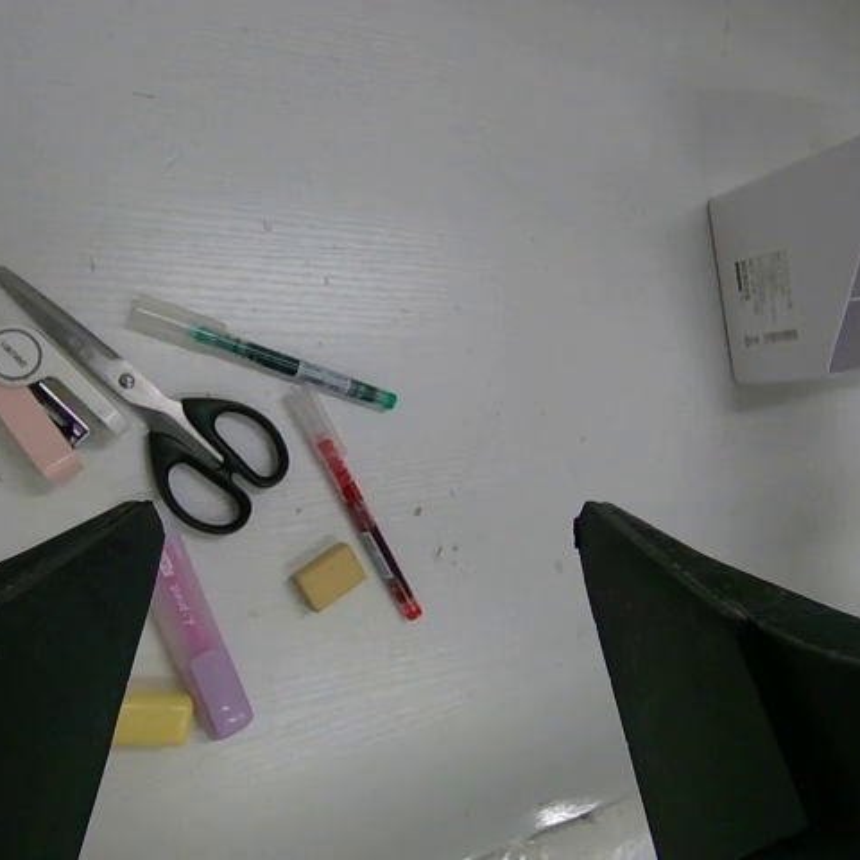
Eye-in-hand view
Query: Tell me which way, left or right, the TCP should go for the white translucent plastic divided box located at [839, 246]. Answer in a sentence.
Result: Horizontally, the white translucent plastic divided box is offset from the gripper to the right.
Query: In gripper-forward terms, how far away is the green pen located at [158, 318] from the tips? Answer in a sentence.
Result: For the fingertips to be even with the green pen, the arm must advance 17 centimeters.
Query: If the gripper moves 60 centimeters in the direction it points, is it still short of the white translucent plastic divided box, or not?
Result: no
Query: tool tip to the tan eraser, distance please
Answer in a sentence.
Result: Right now, the tan eraser is 22 centimeters from the gripper tips.
